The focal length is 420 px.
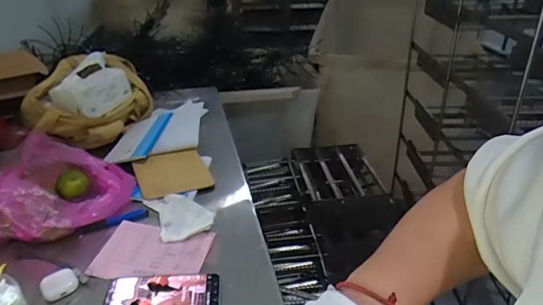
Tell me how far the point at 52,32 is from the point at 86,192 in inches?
30.24

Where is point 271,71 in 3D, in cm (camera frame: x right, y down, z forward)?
(-0.1, -31.3, 161.4)

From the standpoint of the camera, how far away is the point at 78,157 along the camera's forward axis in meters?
0.823

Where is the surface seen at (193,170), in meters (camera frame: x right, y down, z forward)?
(-0.171, 0.039, 0.903)

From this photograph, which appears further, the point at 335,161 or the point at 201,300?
the point at 335,161

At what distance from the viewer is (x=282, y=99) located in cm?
145.3

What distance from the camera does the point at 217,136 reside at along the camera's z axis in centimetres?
113.2

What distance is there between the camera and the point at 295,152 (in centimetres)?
147.0

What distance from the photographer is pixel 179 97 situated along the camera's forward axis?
1270mm

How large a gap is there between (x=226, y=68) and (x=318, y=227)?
718 millimetres

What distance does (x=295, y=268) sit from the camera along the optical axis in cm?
122.4

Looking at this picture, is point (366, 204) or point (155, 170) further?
point (366, 204)

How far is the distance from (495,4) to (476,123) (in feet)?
1.104

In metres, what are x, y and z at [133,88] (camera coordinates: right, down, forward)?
(-0.338, -0.157, 1.021)

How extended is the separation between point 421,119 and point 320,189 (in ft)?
1.371

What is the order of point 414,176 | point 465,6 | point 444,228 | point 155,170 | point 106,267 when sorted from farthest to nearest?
1. point 414,176
2. point 465,6
3. point 155,170
4. point 106,267
5. point 444,228

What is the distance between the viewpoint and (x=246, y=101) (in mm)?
1431

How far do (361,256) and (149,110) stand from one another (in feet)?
2.639

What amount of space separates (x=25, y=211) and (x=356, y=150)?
1.098 metres

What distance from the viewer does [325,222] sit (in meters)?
1.300

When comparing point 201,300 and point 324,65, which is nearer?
point 201,300

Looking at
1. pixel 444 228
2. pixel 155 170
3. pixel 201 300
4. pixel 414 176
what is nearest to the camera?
pixel 444 228

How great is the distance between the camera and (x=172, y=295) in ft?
1.927
